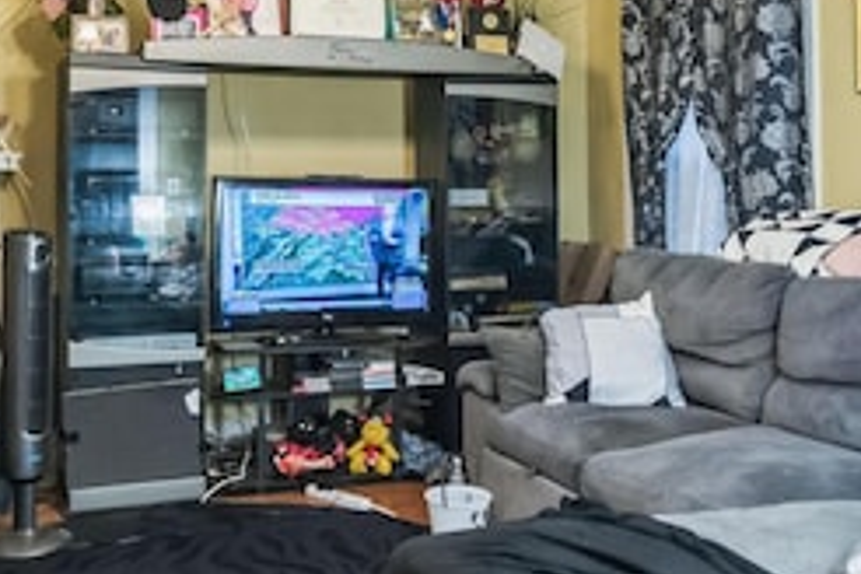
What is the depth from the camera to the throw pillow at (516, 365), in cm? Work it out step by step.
Opposite edges: (512, 326), (512, 407)
True span across the line of sight ≈ 29.1 cm
Apparent span = 407 - 326 = 81 px
Focal length ≈ 1020 px
Depth = focal length × true span / apparent span = 1020 × 29.1 / 81 = 366.4 cm
